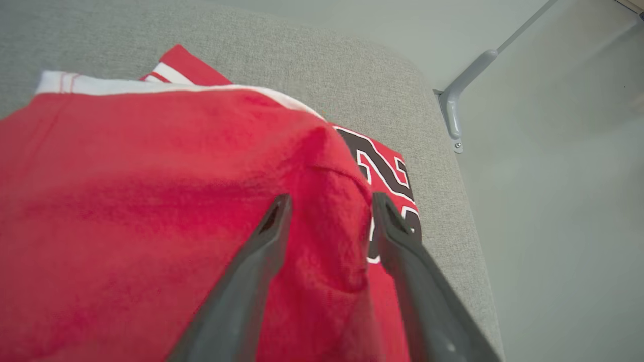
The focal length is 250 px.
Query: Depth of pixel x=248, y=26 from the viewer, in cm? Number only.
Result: 24.3
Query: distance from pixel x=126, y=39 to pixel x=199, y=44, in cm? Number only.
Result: 5.4
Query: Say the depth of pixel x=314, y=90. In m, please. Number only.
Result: 0.233
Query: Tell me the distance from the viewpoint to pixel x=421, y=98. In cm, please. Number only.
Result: 29.8
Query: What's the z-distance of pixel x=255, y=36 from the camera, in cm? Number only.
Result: 24.0
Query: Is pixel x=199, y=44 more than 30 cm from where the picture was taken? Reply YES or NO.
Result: NO.
